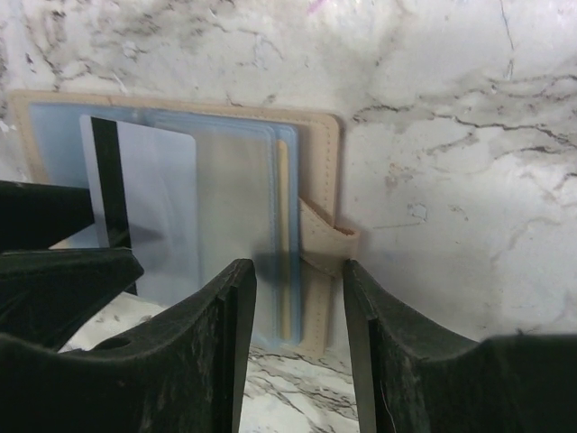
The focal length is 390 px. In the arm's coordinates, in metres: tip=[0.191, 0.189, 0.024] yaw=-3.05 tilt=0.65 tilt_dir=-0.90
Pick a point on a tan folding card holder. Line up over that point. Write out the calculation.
Tan folding card holder: at (329, 243)
Spot straight below the gripper: (307, 258)
Offset right in the image ≈ 0.009 m
Offset up in the image ≈ 0.007 m
Image right, in the arm's axes = (cos(yaw), sin(yaw)) = (cos(-3.05), sin(-3.05)) = (-0.996, -0.091)
Image up, in the arm's axes = (-sin(yaw), cos(yaw)) = (0.091, -0.996)
Move = offset right × image right + offset up × image up = 0.009 × (-0.996, -0.091) + 0.007 × (0.091, -0.996) = (-0.008, -0.008) m
New position = tip + move = (0.191, 0.189) + (-0.008, -0.008) = (0.183, 0.181) m
Length of the move = √((-0.008)² + (-0.008)²) = 0.011 m
Lined up already (within 0.02 m)? 0.011 < 0.02, so yes
